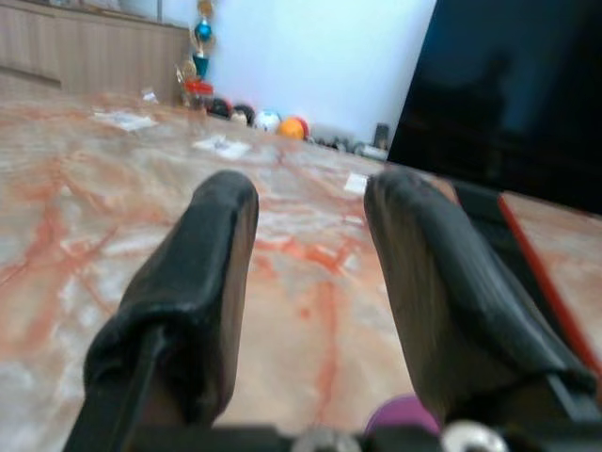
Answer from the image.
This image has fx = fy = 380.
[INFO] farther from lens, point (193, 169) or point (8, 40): Point (8, 40).
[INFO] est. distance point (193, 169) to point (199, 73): 1009 millimetres.
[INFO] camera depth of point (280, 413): 240 millimetres.
